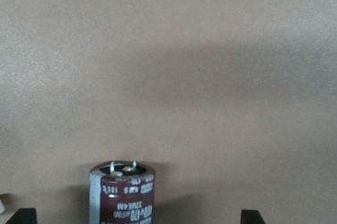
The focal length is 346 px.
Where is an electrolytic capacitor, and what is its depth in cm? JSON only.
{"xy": [122, 221], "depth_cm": 14.6}
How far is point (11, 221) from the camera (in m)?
0.135
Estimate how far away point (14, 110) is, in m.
0.171
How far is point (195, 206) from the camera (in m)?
0.176
